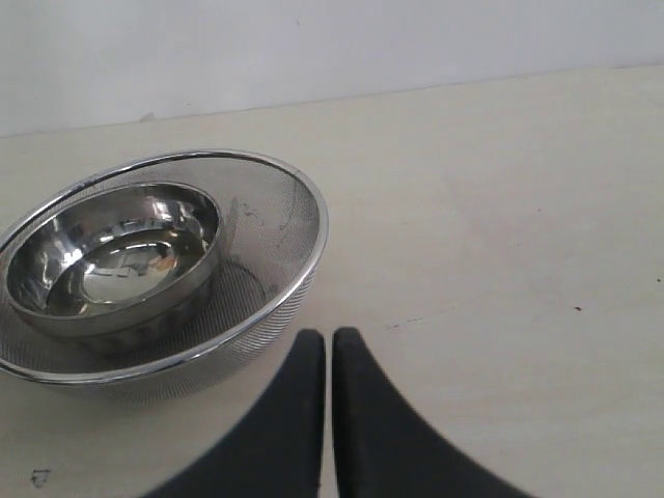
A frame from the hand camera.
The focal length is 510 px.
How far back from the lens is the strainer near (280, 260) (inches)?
15.3
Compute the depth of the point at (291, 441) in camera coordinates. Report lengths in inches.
2.8
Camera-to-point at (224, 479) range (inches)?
2.4
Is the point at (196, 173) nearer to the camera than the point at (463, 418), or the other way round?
point at (463, 418)
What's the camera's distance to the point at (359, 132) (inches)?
23.4
